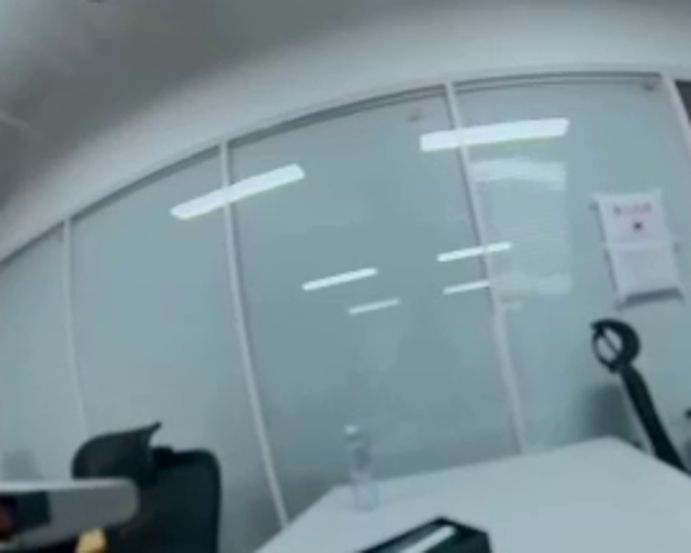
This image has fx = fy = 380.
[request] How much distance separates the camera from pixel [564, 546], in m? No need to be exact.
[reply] 0.4 metres
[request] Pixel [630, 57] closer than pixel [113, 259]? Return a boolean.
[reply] true
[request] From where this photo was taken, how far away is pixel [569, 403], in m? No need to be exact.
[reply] 1.3 metres
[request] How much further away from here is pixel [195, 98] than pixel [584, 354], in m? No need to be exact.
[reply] 0.9 metres
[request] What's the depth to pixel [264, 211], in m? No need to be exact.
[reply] 1.9 metres
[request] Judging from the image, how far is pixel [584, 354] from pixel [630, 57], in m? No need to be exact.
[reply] 1.6 metres
